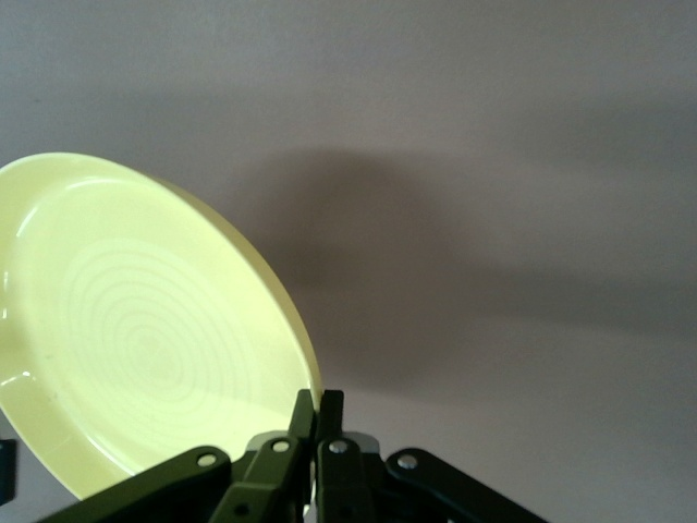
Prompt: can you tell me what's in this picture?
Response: a black robotic gripper is holding a pale yellow plate by its edge in front of a plain grey surface with a soft shadow on it.

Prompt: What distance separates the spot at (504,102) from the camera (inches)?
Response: 9.2 inches

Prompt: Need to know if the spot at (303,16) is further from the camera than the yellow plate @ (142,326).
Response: yes

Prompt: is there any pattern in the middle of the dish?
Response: yes, there are faint concentric rings in the middle.

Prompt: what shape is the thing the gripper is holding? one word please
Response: round

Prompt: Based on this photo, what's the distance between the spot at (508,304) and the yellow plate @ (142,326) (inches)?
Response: 8.6 inches

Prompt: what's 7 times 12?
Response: 7 times 12 is 84.

